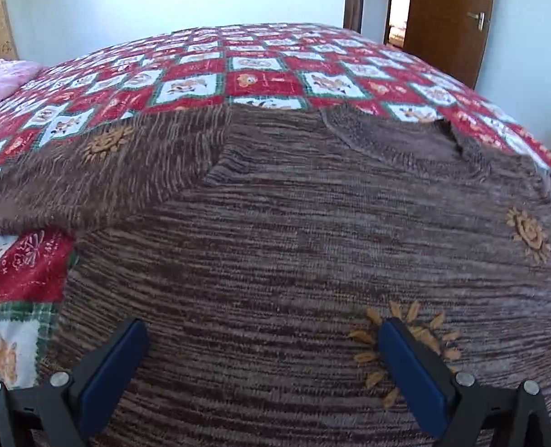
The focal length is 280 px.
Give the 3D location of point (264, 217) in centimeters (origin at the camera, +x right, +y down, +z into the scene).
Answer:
(-0.6, -0.4, 15.5)

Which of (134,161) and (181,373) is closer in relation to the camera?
(181,373)

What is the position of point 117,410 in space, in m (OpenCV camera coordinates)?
(-0.063, 0.075, 0.079)

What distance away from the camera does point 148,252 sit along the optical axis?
0.13 m

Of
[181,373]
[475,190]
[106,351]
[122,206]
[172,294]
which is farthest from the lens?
[475,190]

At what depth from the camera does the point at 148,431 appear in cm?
7.6

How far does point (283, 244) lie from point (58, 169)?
0.753ft

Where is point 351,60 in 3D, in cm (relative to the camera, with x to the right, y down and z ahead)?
(15.6, -33.1, 47.7)

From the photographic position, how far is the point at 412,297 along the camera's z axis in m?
0.12

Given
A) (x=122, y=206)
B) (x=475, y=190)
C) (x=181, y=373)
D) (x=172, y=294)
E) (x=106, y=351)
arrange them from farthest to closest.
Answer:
(x=475, y=190) → (x=122, y=206) → (x=172, y=294) → (x=181, y=373) → (x=106, y=351)

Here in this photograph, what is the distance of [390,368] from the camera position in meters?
0.09

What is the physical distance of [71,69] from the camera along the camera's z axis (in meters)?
0.66

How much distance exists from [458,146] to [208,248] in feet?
0.87

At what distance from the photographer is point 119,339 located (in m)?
0.08

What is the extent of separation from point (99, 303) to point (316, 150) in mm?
178

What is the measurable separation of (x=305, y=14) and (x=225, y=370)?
2.38 m

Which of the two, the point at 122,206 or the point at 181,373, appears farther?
the point at 122,206

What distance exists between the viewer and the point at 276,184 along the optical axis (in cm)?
17.6

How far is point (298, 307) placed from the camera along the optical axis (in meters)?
0.12

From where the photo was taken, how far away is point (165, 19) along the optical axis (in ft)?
4.95

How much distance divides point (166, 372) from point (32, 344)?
0.268 feet

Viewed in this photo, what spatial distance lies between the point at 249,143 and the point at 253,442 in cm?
18.6
